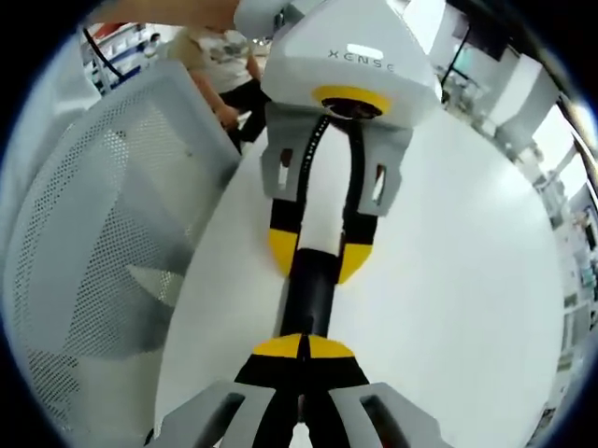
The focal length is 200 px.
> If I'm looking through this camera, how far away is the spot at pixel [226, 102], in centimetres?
79.6 centimetres, roughly.
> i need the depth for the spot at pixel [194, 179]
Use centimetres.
19.6 centimetres or so.
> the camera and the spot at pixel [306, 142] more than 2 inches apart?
yes
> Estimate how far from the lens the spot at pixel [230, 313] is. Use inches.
It's 6.1 inches away.
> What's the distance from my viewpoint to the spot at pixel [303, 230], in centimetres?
I'd estimate 19.2 centimetres.
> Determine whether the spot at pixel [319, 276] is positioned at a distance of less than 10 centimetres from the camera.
no
